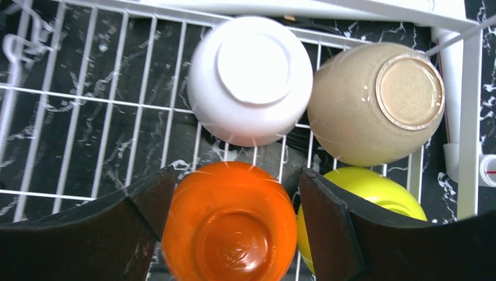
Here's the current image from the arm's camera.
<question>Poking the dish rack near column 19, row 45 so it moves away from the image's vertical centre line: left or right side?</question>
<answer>right</answer>
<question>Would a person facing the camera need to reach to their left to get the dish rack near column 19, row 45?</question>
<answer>no</answer>
